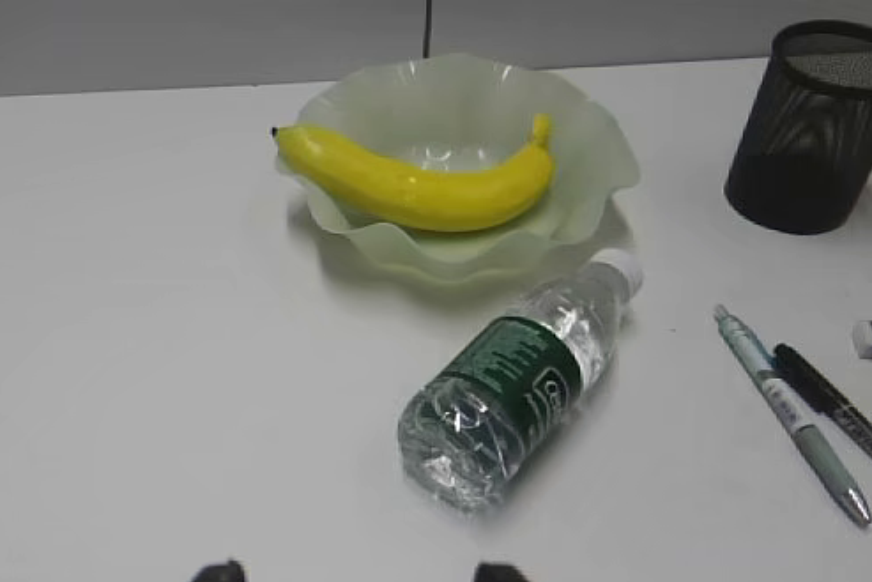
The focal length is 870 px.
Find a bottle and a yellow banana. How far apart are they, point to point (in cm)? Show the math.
Bottle: pixel (506, 390), depth: about 40.0 cm
Yellow banana: pixel (448, 202), depth: about 53.1 cm
Gap in the image plane: about 11.5 cm
Depth gap = 53.1 - 40.0 = 13.1 cm
Distance = sqrt(gap in the image plane^2 + depth gap^2) = sqrt(11.5^2 + 13.1^2) = 17.4 cm
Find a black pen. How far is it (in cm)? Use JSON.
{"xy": [825, 398], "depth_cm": 45.2}
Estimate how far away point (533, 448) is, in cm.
41.2
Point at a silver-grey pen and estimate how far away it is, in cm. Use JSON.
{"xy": [734, 331], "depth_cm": 48.8}
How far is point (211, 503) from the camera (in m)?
0.42
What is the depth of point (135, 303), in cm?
52.3
